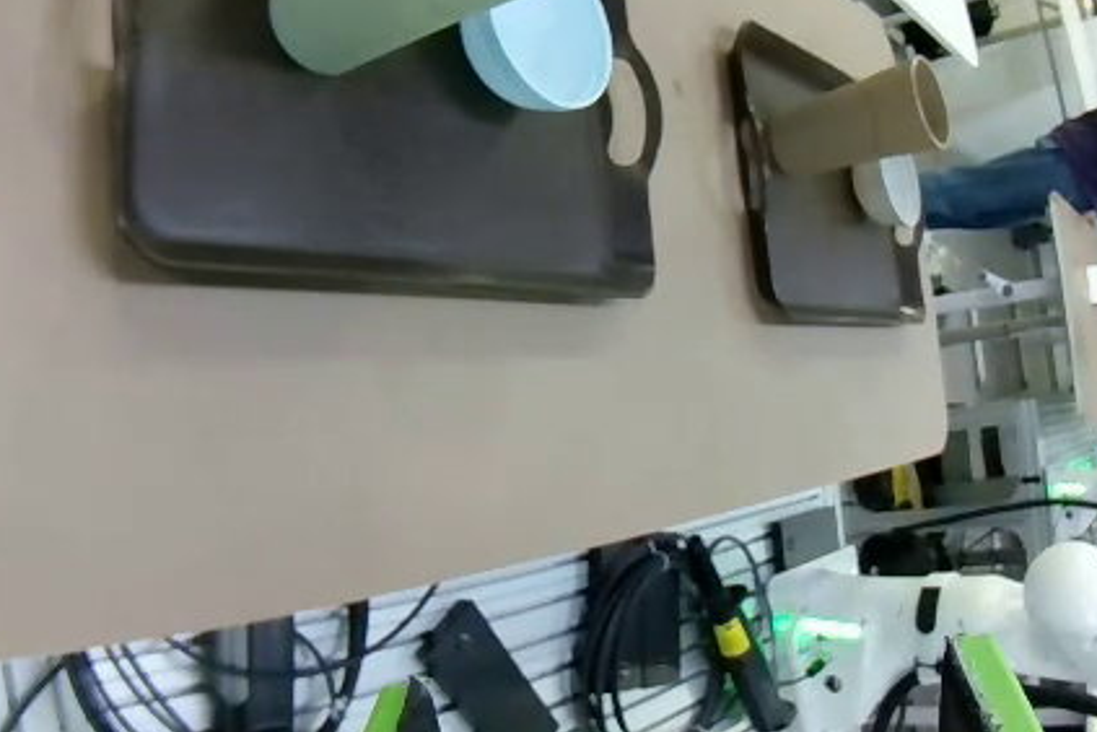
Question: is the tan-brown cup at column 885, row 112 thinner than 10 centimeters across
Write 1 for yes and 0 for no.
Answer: 1

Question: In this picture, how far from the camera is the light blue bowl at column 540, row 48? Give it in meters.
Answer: 0.543 meters

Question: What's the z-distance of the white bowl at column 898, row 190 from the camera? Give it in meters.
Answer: 1.017 meters

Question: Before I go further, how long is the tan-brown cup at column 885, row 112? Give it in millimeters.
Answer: 171 millimeters

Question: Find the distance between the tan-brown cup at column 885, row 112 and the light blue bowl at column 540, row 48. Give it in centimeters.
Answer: 38.8 centimeters

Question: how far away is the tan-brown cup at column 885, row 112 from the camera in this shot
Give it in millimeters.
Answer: 807 millimeters

